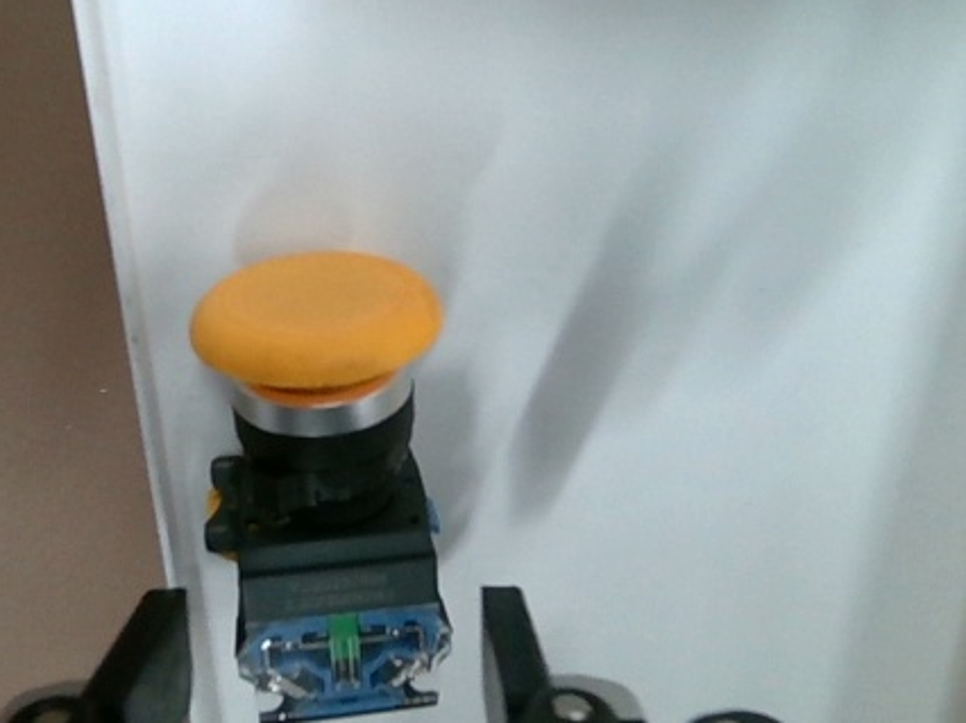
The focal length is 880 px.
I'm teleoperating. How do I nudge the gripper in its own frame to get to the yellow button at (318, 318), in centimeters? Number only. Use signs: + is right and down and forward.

[-0.7, -5.1, +6.2]

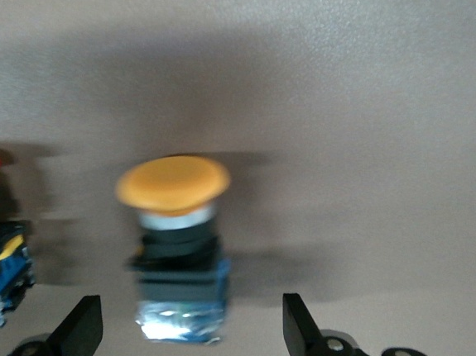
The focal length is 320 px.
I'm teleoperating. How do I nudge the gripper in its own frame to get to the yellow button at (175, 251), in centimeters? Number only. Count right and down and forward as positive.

[-0.4, -3.7, -3.3]

